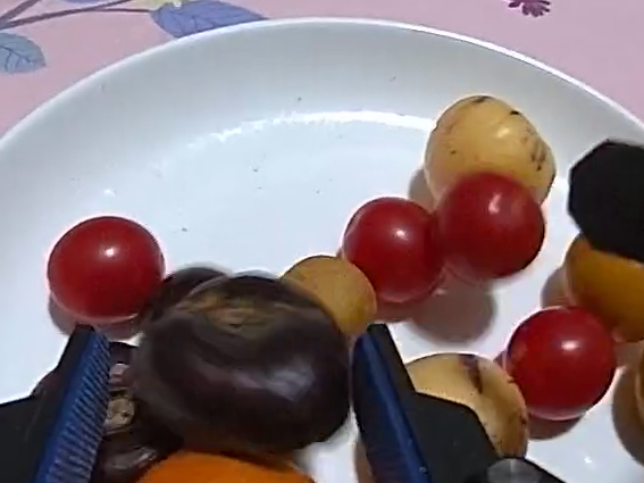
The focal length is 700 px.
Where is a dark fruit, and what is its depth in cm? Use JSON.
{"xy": [241, 369], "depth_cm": 12.2}
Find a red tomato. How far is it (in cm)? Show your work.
Pixel: (109, 263)
Edge pixels: (64, 311), (145, 229)
Size in the image = sqrt((145 - 64)^2 + (311 - 229)^2) = 115 px
True size ≈ 3.0 cm
Distance = focal length * true size / size in the image = 700 * 3.0 / 115 = 18.3 cm
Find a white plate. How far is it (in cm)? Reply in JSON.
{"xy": [241, 144], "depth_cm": 22.9}
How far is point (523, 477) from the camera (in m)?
0.07
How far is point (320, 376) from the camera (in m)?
0.12
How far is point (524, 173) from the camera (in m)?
0.19
